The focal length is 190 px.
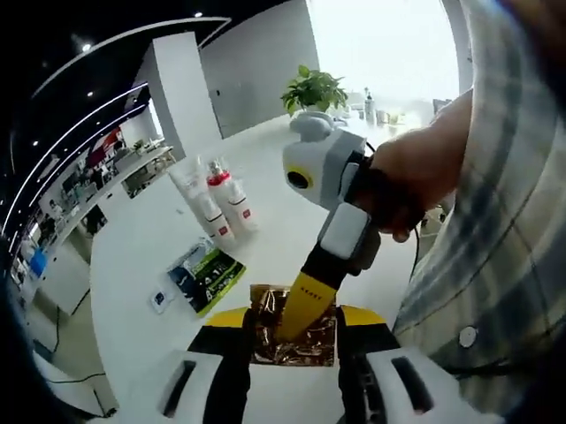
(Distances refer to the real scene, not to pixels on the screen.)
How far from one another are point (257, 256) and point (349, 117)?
1.18 metres

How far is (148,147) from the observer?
120.95 inches

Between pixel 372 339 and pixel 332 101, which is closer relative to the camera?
pixel 372 339

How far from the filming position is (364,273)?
25.9cm

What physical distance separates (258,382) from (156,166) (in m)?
3.37

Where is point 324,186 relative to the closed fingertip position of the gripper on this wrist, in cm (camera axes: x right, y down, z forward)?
(3.1, -8.2, 3.5)

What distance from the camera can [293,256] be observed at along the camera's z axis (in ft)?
1.01

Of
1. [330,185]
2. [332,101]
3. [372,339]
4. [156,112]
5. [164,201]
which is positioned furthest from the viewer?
[156,112]

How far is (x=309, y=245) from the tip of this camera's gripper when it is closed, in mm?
198

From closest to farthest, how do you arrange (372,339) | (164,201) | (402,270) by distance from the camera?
1. (372,339)
2. (402,270)
3. (164,201)

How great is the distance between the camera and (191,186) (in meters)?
0.27

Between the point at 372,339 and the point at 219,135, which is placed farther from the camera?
the point at 219,135

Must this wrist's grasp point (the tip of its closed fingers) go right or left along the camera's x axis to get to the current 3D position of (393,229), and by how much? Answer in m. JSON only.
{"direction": "right", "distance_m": 0.076}

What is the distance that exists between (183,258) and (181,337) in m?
0.17

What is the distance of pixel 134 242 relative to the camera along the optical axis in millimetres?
421

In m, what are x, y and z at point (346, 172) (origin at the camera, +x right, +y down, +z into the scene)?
(0.041, -0.037, 0.131)

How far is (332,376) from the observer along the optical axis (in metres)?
0.16

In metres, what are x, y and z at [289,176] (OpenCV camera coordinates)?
(-0.001, -0.044, 0.173)

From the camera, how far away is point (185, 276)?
29.8 cm

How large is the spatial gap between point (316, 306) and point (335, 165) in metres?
0.10

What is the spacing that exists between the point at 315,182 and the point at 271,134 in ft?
3.02

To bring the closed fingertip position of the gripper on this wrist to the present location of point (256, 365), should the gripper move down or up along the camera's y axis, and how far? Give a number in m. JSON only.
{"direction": "down", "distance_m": 0.128}

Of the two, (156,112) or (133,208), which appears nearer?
(133,208)

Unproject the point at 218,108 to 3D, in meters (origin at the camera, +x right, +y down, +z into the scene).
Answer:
(-1.348, -2.146, 2.821)

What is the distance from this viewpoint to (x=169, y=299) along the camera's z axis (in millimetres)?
269

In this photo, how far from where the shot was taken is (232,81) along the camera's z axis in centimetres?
234.2

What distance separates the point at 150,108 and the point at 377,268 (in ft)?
18.88
